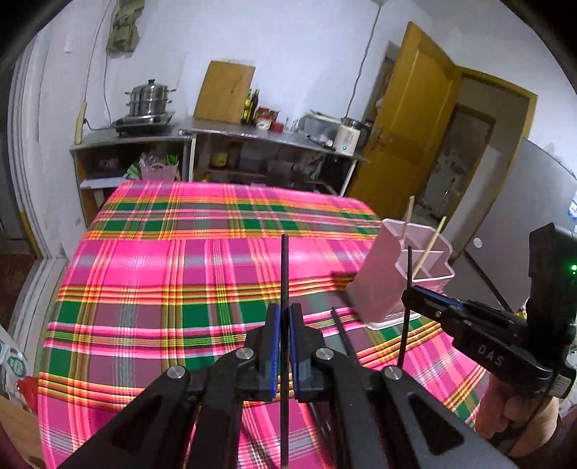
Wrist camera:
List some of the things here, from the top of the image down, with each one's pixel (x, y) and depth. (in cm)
1. wooden cutting board: [225, 86]; 111.5 cm
2. silver steamer pot: [151, 98]; 81.4 cm
3. yellow wooden door: [419, 99]; 116.3 cm
4. dark glass bottle: [254, 99]; 123.6 cm
5. pink plastic basket: [157, 171]; 98.5 cm
6. pink plastic basket: [375, 292]; 30.8 cm

